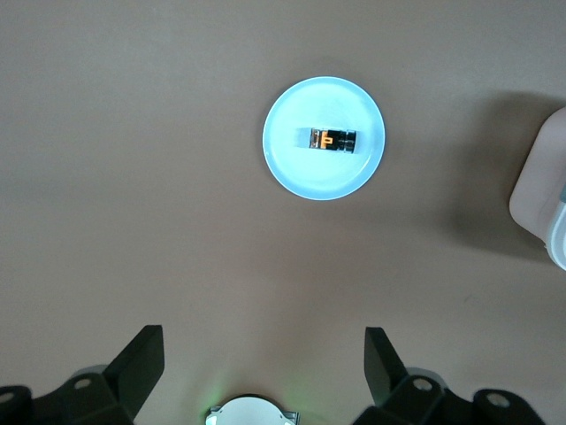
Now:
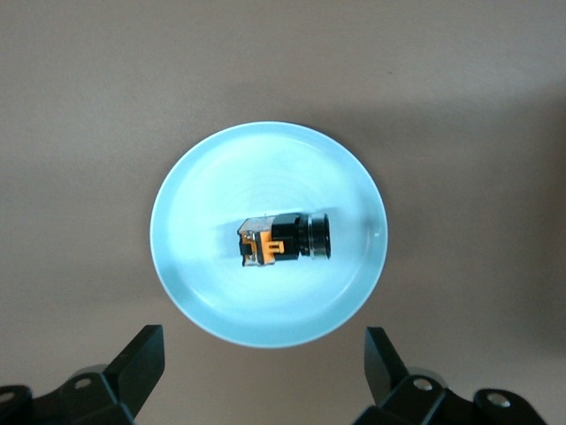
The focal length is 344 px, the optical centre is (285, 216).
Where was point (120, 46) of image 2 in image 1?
[273, 24]
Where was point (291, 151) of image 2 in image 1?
[345, 96]
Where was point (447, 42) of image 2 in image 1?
[435, 57]
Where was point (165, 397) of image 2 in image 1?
[242, 222]
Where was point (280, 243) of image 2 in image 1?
[331, 138]
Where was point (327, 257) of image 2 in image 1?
[351, 153]
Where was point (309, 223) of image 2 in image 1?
[347, 133]
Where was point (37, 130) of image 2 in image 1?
[219, 57]
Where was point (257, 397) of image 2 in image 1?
[292, 233]
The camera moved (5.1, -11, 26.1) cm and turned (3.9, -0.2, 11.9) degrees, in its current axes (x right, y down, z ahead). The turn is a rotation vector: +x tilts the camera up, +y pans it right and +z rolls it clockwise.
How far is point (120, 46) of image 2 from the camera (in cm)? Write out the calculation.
Match in image 1: (273, 24)
Lens distortion: small
With the camera's turn undone = (273, 24) rotated by (-3.9, 0.2, -11.9) degrees = (239, 60)
Disparity in x = 239 − 120 = 119 px
Pixels from centre = 239 − 285 = -46 px
Depth = (focal length × move right − pixels from centre × move ahead) ÷ disparity = (344 × 5.1 − (-46) × 26.1) ÷ 119 = (1754.4 − (-1200.6)) ÷ 119 = 2955 ÷ 119 = 24.8 cm
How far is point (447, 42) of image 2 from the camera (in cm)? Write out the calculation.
Match in image 1: (435, 57)
Lens distortion: small
With the camera's turn undone = (435, 57) rotated by (-3.9, 0.2, -11.9) degrees = (399, 58)
Disparity in x = 399 − 447 = -48 px
Pixels from centre = 399 − 285 = 114 px
Depth = (focal length × move right − pixels from centre × move ahead) ÷ disparity = (344 × 5.1 − 114 × 26.1) ÷ (-48) = (1754.4 − 2975.4) ÷ (-48) = -1221 ÷ (-48) = 25.4 cm
